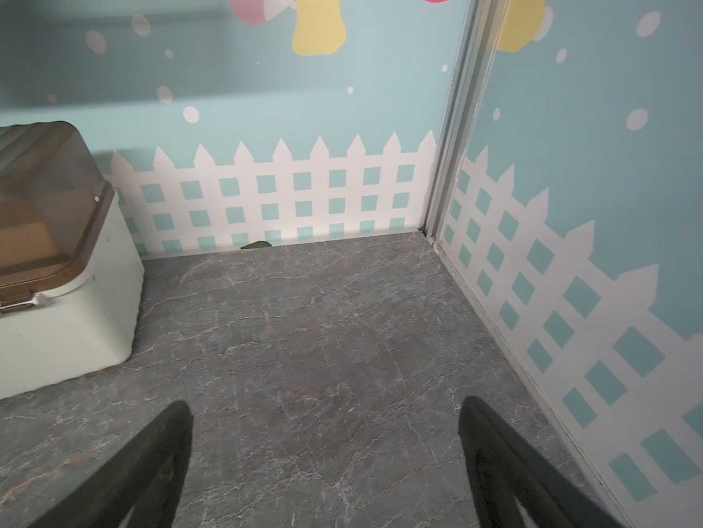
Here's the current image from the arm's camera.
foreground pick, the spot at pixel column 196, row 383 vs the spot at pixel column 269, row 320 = spot at pixel column 196, row 383
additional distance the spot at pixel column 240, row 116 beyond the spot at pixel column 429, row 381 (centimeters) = 6.3
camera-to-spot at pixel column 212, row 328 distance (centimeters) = 38.2
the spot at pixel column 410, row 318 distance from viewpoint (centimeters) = 42.0
